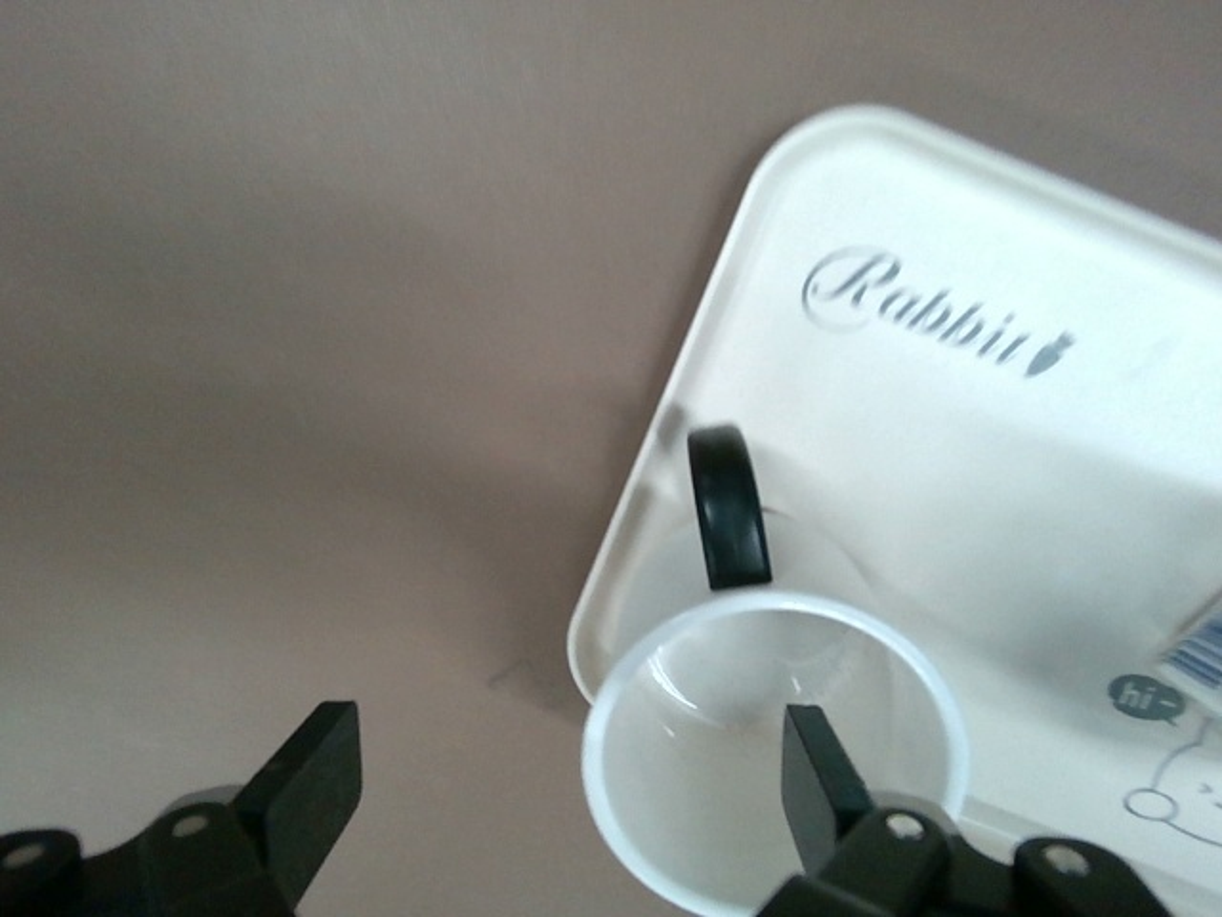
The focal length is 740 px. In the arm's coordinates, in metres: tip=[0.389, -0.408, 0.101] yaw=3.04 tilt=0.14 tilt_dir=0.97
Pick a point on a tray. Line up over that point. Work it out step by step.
Tray: pixel (957, 348)
Going straight down, the gripper lands at: (606, 586)
Offset right in the image ≈ 0.114 m
Offset up in the image ≈ 0.080 m
Image right, in the arm's axes = (cos(yaw), sin(yaw)) = (cos(3.04), sin(3.04)) = (-0.995, 0.101)
Image up, in the arm's axes = (-sin(yaw), cos(yaw)) = (-0.101, -0.995)
Move = offset right × image right + offset up × image up = 0.114 × (-0.995, 0.101) + 0.080 × (-0.101, -0.995) = (-0.122, -0.068) m
Target = tip + move = (0.389, -0.408) + (-0.122, -0.068) = (0.267, -0.476) m
Distance to move = √((-0.122)² + (-0.068)²) = 0.140 m
Lined up before the move (within 0.02 m)? 0.140 ≥ 0.02, so no
